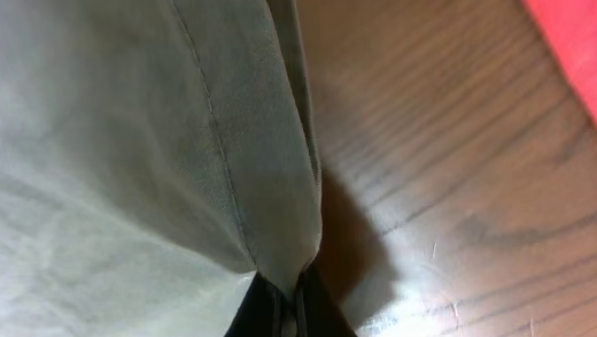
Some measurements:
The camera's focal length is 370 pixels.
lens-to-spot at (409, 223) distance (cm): 17.7
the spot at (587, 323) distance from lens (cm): 21.0
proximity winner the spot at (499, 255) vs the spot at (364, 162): spot at (364, 162)
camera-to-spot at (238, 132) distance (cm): 16.2
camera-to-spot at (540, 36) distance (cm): 15.1
